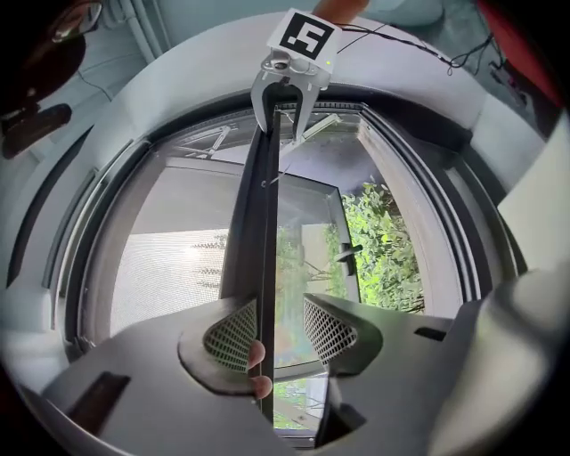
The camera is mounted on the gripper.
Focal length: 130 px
Work out how far pixel column 200, row 190 is from the camera's viewpoint. In centimetres, please. 42 centimetres.
Find the real distance, not the image one, between pixel column 239, row 228 and pixel column 320, row 331. In centimetres, please. 11 centimetres.
Report the depth value at pixel column 239, row 228. In centimetres, please. 13 centimetres.
Can you see whether pixel column 332, row 233 or pixel column 255, row 105 is farther from the camera? Pixel column 332, row 233.
which one is more distant pixel column 320, row 331 or pixel column 303, row 207 Pixel column 303, row 207.
distance camera pixel column 336, row 275
In centimetres, please. 45 centimetres.
Not the pixel distance, the real one: how far is pixel column 303, row 207 from pixel column 255, row 105? In centimetres, please. 40 centimetres.
